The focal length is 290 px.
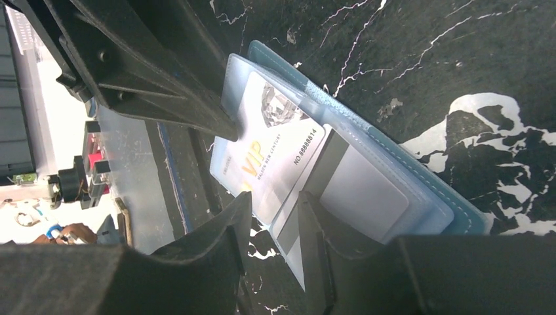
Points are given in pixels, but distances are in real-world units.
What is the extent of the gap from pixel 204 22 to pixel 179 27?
0.045ft

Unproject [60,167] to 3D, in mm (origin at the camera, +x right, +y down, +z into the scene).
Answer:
(-1449, 44, 1870)

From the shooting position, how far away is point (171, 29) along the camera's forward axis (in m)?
0.15

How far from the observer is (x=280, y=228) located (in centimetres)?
17.2

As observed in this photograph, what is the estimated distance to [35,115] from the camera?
1.87m

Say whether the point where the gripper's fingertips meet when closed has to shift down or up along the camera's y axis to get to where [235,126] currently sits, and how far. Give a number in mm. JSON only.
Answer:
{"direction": "up", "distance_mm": 39}

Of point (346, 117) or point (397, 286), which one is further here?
point (346, 117)

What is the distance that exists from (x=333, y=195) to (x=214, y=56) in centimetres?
9.8

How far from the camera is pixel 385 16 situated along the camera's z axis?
11.6 centimetres

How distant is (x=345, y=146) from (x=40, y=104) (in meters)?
2.44

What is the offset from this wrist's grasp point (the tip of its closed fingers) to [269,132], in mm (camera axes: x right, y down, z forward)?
(-3, -35, 10)

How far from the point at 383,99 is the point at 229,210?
80 millimetres

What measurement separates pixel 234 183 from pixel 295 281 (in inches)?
3.07

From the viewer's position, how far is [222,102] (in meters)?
0.17

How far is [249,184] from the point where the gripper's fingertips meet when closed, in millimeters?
40

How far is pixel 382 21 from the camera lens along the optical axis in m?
0.12

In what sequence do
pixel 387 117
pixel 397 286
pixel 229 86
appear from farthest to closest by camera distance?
pixel 229 86
pixel 387 117
pixel 397 286

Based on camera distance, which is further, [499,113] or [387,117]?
[387,117]

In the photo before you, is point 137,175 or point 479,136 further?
point 137,175

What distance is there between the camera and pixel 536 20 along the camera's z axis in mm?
82

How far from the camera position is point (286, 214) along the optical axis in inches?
6.51

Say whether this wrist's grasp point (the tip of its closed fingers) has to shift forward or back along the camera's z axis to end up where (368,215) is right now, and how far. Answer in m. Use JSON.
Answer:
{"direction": "back", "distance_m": 0.027}

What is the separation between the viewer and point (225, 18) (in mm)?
206

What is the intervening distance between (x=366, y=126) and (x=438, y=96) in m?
0.03

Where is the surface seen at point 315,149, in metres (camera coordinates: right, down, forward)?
(0.018, -0.005, 0.140)

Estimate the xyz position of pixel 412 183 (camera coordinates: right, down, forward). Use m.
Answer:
(0.053, 0.009, 0.111)

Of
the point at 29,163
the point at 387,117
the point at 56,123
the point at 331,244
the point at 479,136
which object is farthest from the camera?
the point at 56,123
